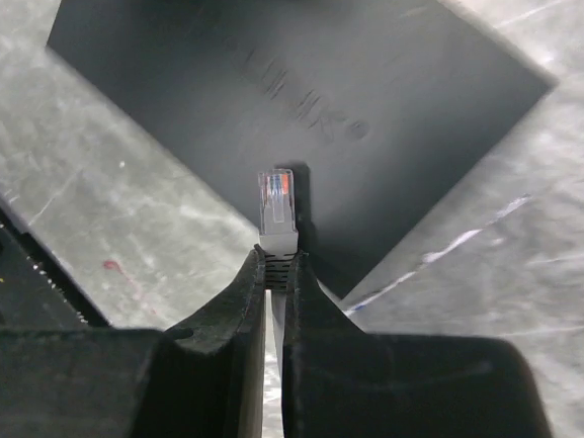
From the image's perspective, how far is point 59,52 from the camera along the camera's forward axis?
0.189 m

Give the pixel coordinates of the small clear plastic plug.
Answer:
(277, 208)

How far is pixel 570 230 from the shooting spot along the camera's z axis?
0.466ft

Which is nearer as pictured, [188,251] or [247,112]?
[247,112]

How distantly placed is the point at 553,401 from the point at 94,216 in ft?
0.757

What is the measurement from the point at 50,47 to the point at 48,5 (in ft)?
0.060

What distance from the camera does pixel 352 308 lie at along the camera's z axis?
179mm

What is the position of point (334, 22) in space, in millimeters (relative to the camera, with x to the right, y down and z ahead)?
(16, -73, 146)

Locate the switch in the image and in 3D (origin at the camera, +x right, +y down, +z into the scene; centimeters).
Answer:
[297,82], at (0.2, -5.4, 15.6)

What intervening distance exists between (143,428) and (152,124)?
17.1 centimetres

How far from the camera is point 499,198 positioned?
5.76 inches

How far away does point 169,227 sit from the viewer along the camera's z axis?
199mm

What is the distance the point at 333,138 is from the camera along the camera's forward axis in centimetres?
15.8

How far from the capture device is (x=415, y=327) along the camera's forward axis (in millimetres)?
172

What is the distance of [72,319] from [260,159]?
162mm

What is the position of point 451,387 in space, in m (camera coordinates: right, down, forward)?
(0.013, 0.013, 0.031)

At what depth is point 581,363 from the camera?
154mm

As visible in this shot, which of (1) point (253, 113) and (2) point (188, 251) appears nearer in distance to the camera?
(1) point (253, 113)

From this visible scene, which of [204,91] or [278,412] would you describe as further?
[204,91]
